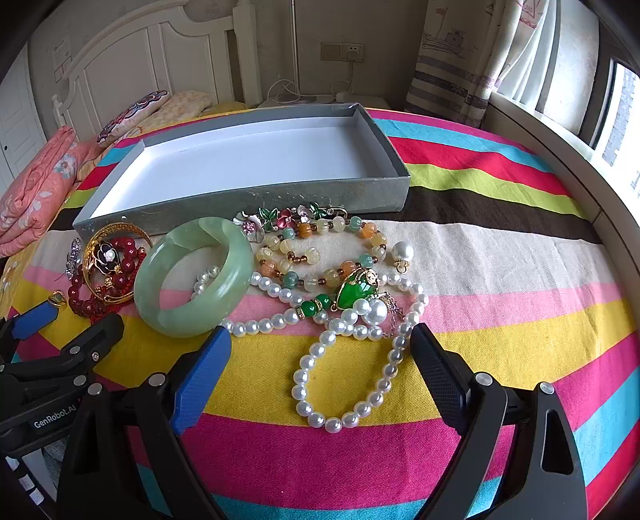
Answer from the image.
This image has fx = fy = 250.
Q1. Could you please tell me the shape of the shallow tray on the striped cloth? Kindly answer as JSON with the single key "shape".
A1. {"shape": "rectangular"}

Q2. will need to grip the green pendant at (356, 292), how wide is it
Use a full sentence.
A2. Measured across, the green pendant at (356, 292) comes to 1.3 centimeters.

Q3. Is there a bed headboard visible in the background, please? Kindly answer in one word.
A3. Yes

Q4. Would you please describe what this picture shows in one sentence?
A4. Robot gripper jaws face a brightly striped cloth holding a pile of jewellery, including a pale green bangle, pearl strands and beaded pieces, beside a shallow grey and white tray, with a bed and a curtained window in the background.

